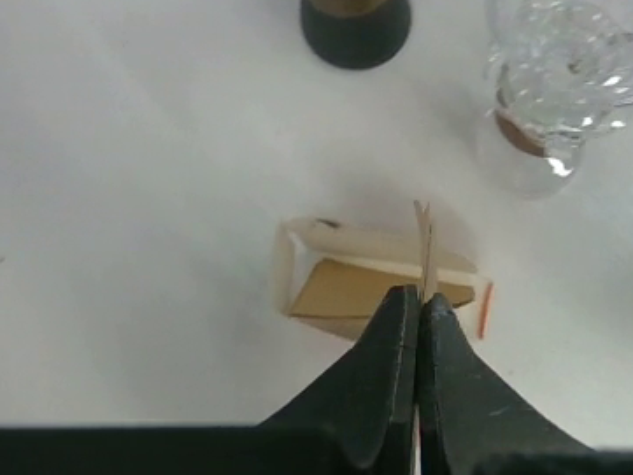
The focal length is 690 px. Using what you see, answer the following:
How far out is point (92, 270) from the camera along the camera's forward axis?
55.7 cm

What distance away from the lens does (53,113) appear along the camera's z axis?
58.6 centimetres

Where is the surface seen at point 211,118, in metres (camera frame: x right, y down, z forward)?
(-0.083, -0.096, 0.565)

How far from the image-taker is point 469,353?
0.342 feet

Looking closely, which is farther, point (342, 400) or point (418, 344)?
point (418, 344)

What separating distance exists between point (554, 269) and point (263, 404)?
0.240 metres

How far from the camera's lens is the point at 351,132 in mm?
545

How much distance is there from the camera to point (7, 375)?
0.552 m

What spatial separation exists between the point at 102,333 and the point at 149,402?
2.53 inches

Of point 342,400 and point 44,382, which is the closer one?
point 342,400

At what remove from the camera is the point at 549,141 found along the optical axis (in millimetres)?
352

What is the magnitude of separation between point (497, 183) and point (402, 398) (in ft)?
1.490

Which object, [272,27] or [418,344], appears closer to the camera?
[418,344]

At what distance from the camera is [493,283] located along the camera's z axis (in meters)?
0.507

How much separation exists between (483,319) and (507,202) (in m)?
0.093

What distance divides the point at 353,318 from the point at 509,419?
1.107 ft

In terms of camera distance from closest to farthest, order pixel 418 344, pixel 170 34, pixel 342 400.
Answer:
pixel 342 400, pixel 418 344, pixel 170 34

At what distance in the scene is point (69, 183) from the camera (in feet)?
1.879

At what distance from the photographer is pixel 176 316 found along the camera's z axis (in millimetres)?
540

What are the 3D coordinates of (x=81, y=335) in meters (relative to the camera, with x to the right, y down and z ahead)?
(-0.176, 0.074, 0.549)

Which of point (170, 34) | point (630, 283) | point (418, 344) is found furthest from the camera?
point (170, 34)

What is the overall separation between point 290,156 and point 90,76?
182 mm

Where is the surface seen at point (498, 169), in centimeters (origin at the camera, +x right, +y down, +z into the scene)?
(14.2, -5.3, 52.1)
